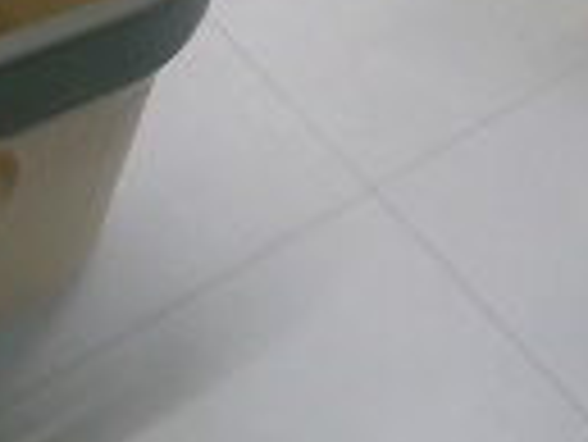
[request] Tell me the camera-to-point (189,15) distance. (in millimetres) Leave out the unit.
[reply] 152
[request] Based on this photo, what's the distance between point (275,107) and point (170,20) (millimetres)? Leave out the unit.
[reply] 115
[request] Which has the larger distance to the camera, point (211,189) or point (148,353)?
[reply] point (211,189)
